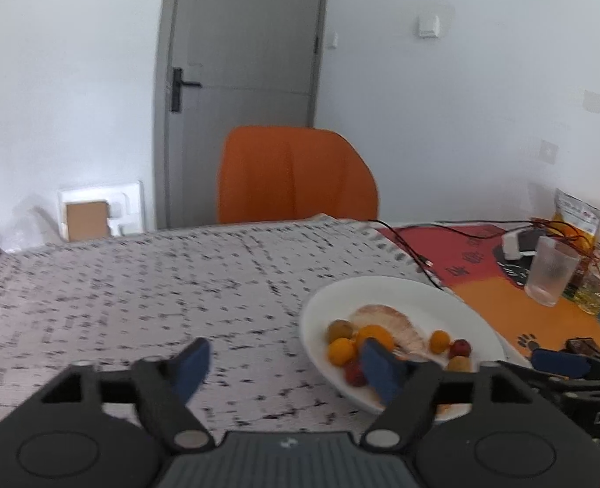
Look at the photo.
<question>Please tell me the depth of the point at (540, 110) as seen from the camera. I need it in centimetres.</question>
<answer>I'd estimate 64.3 cm.</answer>
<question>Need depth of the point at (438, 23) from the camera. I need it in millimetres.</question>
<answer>Somewhere near 882 mm.</answer>
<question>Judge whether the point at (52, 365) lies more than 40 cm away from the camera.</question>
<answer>No.</answer>
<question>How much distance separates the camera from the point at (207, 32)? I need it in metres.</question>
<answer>1.347 m, roughly.</answer>
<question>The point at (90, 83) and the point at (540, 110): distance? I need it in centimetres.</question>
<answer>Just about 180.0 cm.</answer>
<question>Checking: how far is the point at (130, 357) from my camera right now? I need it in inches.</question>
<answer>I'd say 10.0 in.</answer>
